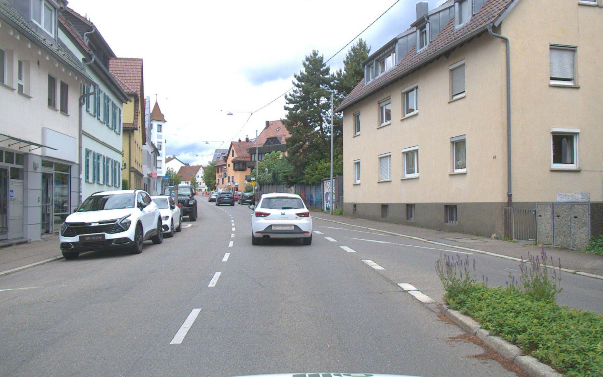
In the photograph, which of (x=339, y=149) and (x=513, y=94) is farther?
(x=339, y=149)

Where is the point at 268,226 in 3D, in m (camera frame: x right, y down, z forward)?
(-1.01, 1.05, 13.59)

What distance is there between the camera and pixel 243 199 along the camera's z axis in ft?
189

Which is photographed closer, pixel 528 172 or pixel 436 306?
pixel 436 306

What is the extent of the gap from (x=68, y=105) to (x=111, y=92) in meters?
7.84

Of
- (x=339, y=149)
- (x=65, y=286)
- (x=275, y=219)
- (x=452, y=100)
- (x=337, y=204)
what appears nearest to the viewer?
(x=65, y=286)

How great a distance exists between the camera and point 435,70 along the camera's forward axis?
22.0m

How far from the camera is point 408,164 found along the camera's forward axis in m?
25.1

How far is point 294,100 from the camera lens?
40801 millimetres

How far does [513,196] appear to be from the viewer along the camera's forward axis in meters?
17.3

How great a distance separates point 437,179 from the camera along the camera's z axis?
855 inches

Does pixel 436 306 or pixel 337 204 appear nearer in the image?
pixel 436 306

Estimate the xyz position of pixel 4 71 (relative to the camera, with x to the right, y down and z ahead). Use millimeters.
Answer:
(-9033, -3250, 15181)

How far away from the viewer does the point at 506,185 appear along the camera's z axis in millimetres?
17343

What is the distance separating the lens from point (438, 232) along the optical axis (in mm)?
20258

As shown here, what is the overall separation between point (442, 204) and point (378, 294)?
14650 mm

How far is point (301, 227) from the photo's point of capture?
13.6 meters

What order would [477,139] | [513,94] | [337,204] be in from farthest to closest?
1. [337,204]
2. [477,139]
3. [513,94]

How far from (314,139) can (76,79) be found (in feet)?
74.4

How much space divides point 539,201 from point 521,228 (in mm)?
1327

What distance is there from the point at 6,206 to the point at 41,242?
179 centimetres

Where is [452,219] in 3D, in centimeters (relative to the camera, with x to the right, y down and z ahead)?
(604, 133, 2097)

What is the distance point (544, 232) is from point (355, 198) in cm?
1700
